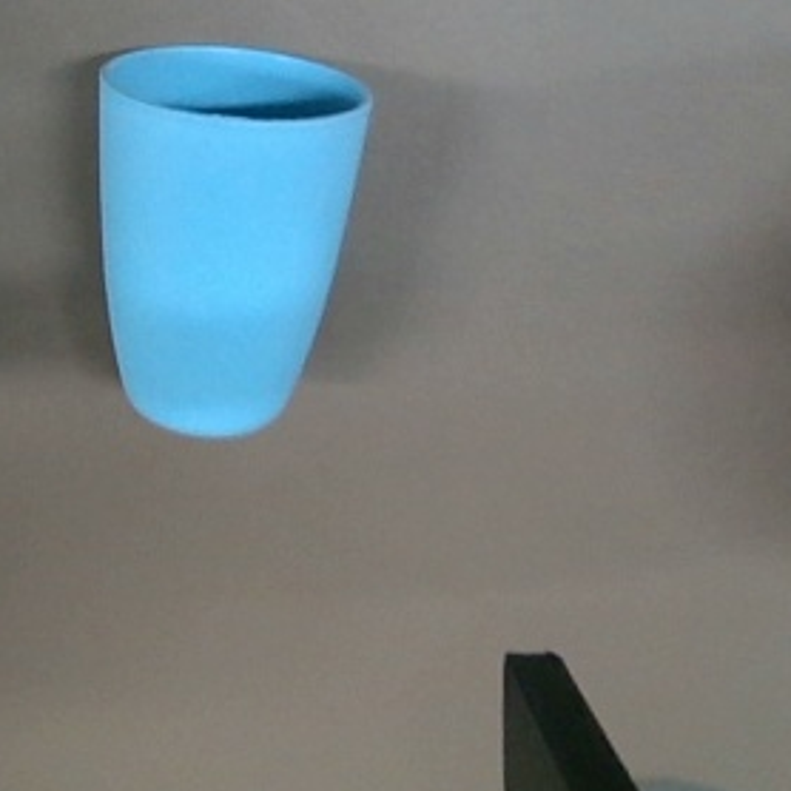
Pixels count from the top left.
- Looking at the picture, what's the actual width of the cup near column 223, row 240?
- 2.7 in
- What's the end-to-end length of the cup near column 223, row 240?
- 4.7 in
